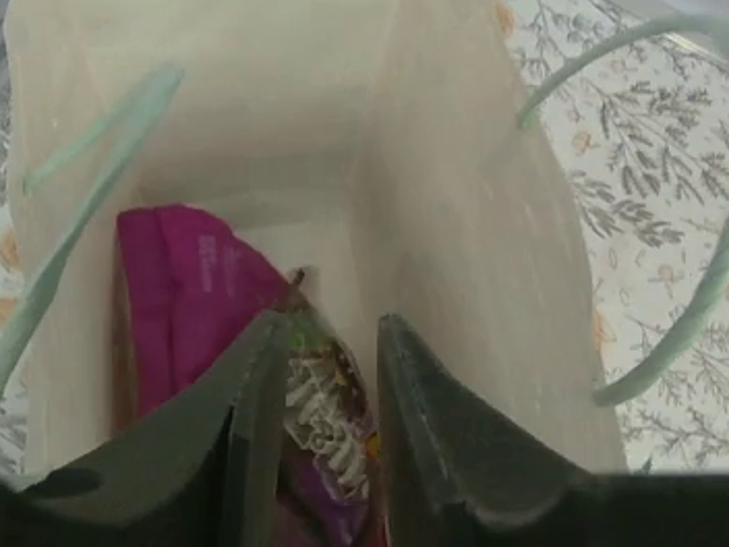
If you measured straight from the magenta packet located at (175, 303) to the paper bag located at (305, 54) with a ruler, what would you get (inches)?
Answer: 4.3in
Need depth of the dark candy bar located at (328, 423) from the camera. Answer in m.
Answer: 0.342m
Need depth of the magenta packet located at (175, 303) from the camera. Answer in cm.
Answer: 31.8cm
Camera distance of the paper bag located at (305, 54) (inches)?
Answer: 11.5in
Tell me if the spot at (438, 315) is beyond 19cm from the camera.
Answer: yes
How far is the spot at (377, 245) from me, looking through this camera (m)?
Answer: 0.403m
